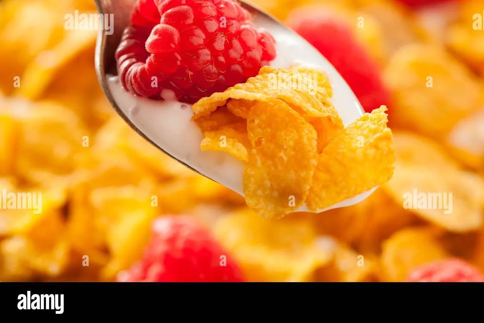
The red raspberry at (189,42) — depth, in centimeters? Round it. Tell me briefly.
I'd estimate 15 centimetres.
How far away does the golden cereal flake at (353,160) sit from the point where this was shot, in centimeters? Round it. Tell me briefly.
Roughly 15 centimetres.
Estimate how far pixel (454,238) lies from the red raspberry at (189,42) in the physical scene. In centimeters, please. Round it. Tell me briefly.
Somewhere around 7 centimetres.
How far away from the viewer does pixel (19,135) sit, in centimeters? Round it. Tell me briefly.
Pixel (19,135) sits about 20 centimetres away.
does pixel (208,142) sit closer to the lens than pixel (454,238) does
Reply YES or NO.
YES
